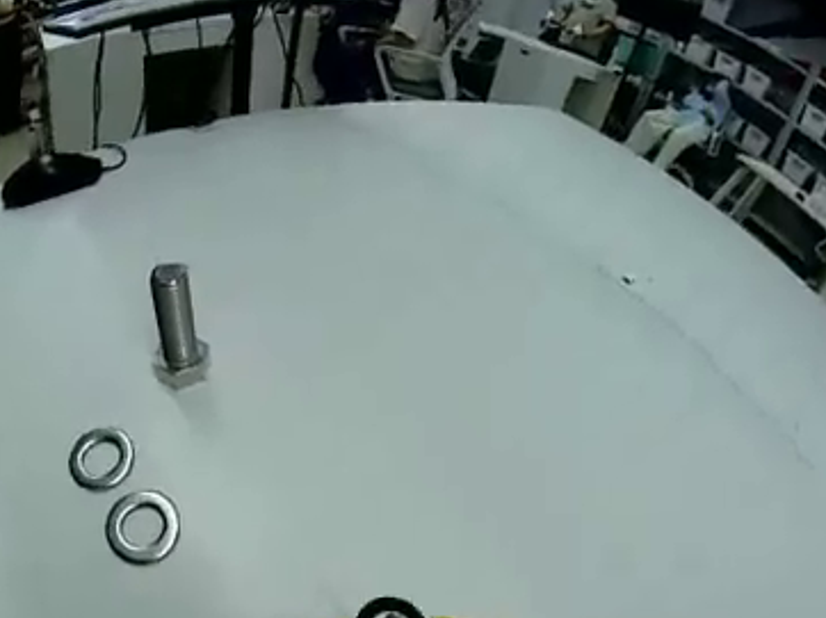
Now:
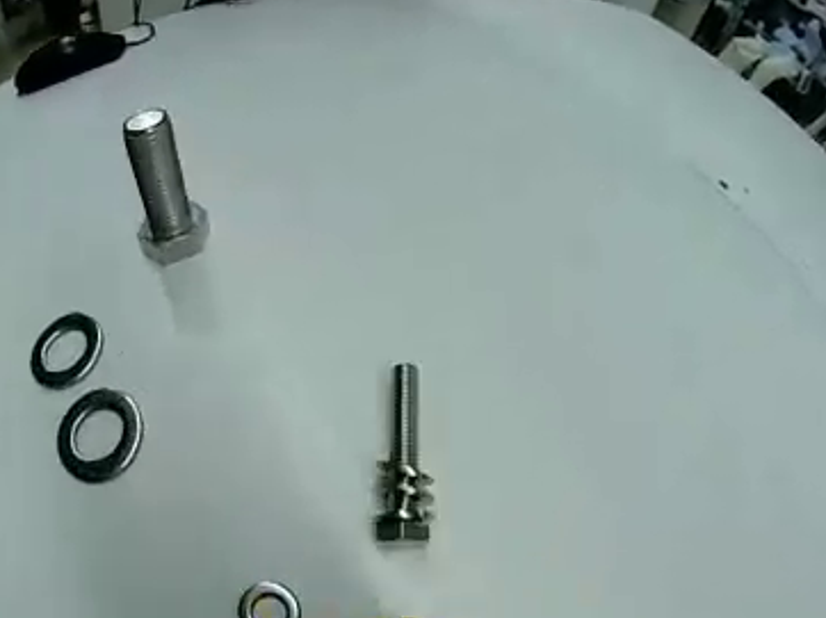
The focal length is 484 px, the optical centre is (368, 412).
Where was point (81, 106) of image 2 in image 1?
[63, 225]
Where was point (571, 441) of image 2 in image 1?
[507, 511]
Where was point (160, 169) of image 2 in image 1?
[178, 314]
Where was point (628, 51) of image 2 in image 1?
[546, 158]
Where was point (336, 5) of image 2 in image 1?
[289, 133]
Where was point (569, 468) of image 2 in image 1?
[507, 531]
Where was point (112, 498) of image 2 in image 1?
[156, 578]
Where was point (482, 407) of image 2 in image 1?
[438, 493]
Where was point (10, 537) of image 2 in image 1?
[65, 613]
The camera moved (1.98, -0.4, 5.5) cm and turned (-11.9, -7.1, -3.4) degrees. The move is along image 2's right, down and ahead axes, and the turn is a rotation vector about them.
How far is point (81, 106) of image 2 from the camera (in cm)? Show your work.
Match in image 1: (63, 225)
Lens distortion: too large to triangulate
Depth by eye ≈ 26.3 cm
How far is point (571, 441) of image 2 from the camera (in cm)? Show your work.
Match in image 1: (507, 511)
Lens distortion: too large to triangulate
Depth by eye ≈ 16.6 cm
